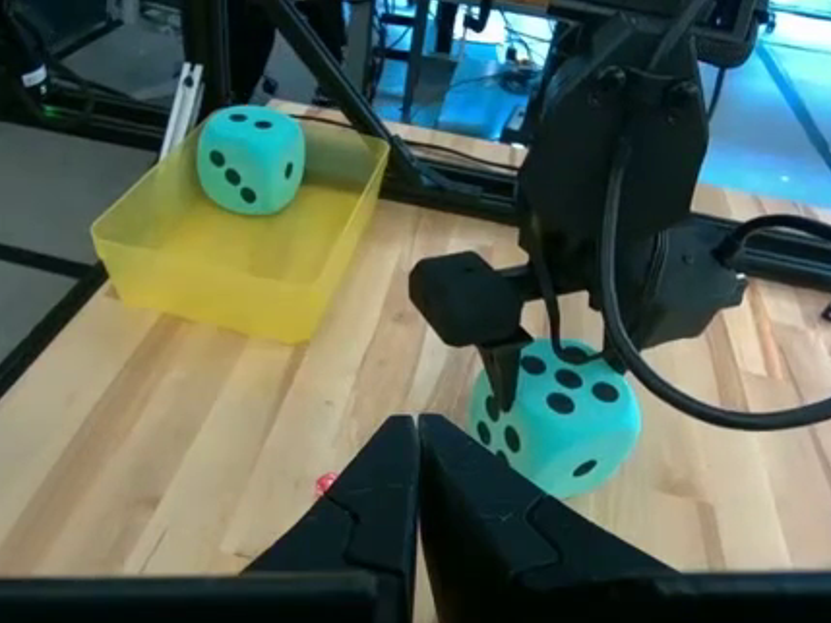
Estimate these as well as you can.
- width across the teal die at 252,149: 102 mm
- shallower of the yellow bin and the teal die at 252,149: the yellow bin
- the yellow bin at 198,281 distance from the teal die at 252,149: 165 mm
